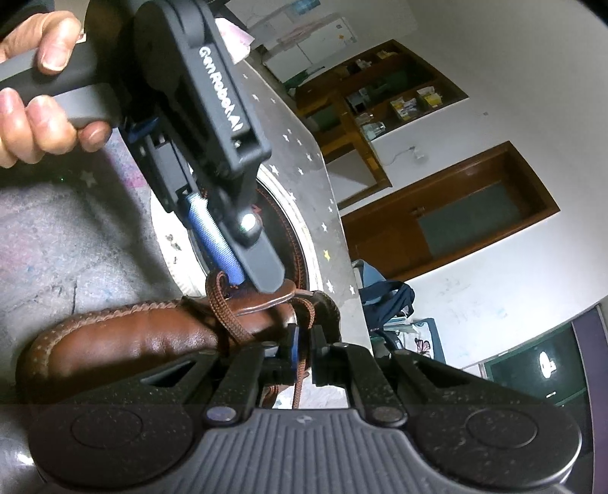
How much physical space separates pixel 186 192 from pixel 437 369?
152 millimetres

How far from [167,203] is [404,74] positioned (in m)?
4.460

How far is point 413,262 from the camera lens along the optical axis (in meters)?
2.365

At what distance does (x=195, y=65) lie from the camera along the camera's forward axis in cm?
7.1

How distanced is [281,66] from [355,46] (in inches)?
50.84

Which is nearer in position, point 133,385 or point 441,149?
point 133,385

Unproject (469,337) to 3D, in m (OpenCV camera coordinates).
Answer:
(1.183, 0.522, 1.708)

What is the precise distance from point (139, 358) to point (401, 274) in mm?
2469

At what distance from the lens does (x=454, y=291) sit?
6.187ft

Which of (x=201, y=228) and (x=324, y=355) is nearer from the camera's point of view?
(x=324, y=355)

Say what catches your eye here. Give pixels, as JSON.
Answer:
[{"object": "brown shoelace", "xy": [300, 365]}]

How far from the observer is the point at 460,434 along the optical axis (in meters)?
0.044

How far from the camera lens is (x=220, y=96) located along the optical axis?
0.079 metres

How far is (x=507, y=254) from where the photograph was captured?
5.662 feet

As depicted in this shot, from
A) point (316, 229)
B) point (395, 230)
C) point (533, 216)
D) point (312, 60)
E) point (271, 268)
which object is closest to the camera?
point (271, 268)

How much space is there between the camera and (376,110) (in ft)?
10.104

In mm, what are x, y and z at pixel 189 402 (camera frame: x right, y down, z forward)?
(-29, 35, 61)

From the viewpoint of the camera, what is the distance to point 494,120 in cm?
210.8
